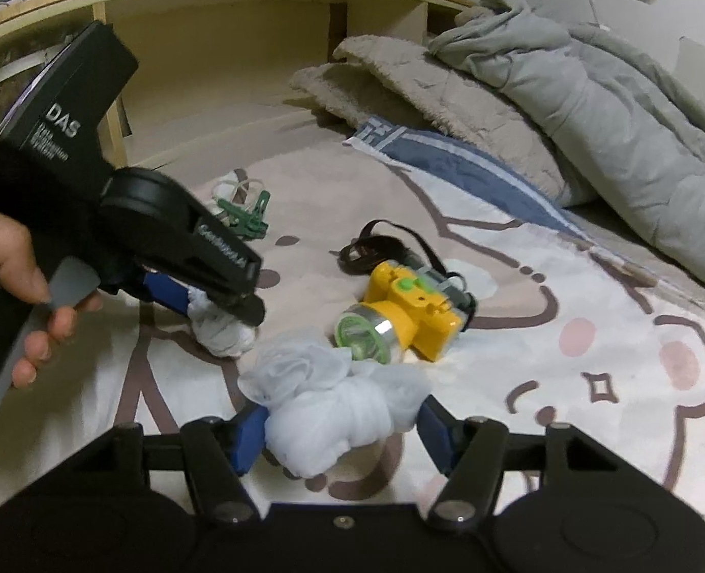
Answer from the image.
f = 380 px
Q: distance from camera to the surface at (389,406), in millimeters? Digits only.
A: 129
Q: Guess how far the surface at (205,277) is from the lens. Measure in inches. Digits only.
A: 6.5
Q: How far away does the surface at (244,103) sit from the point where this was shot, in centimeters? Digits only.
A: 73.2
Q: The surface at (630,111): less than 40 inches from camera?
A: Yes.
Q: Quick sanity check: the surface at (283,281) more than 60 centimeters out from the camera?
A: No.
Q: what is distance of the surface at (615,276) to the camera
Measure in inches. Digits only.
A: 12.0
